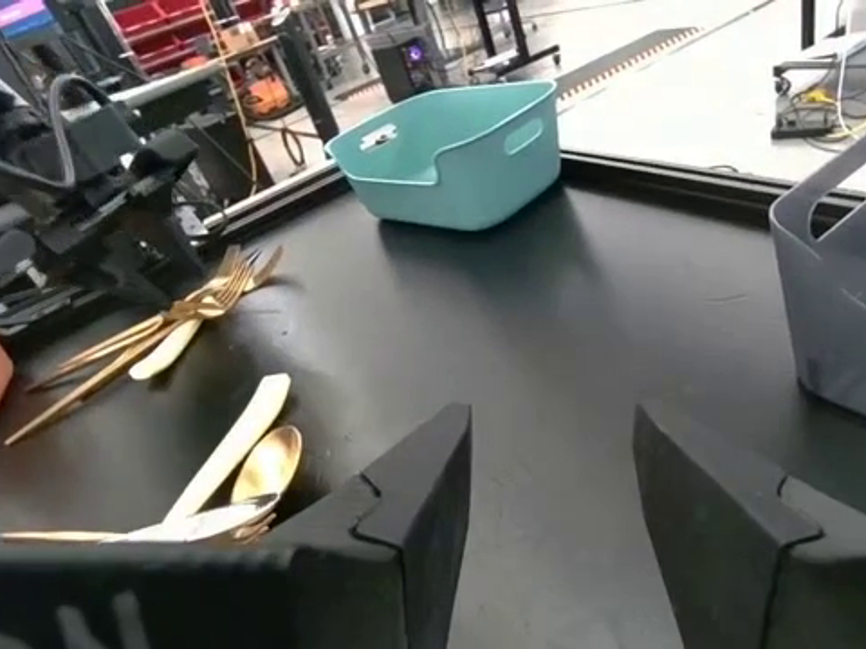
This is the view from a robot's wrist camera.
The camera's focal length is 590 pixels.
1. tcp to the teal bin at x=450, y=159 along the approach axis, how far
About 36.1 centimeters.
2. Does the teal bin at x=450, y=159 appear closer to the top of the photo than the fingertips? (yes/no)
Yes.
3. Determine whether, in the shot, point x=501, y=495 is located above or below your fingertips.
Below.
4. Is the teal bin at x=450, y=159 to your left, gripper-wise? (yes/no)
Yes.
